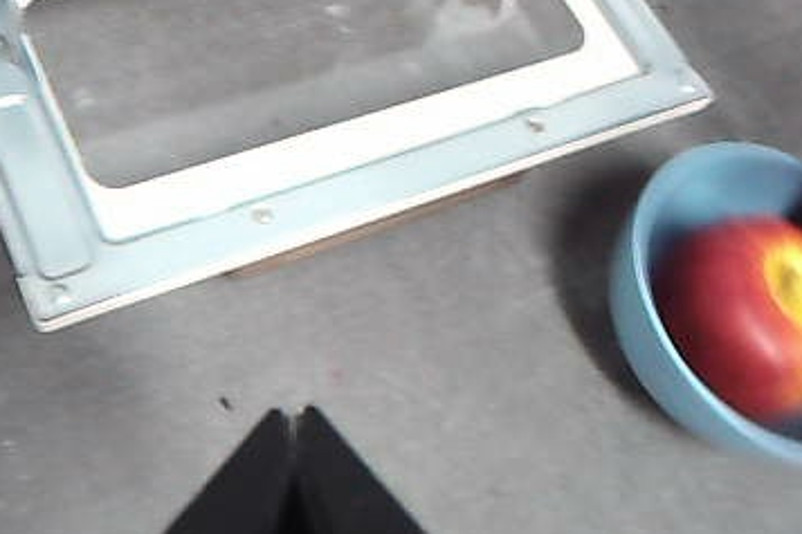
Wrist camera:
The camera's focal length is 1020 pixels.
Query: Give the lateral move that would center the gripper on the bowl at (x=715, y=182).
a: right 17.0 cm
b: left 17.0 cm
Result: a
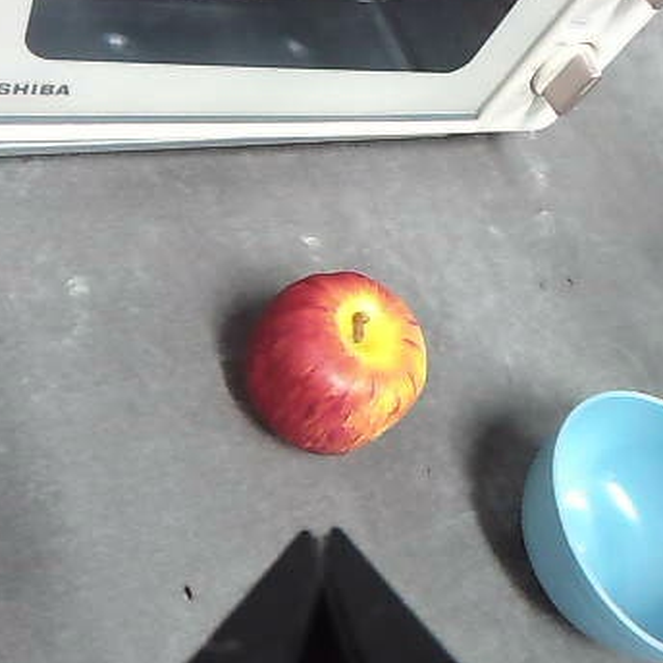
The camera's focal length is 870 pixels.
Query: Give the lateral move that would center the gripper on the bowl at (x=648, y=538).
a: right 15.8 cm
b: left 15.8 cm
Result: a
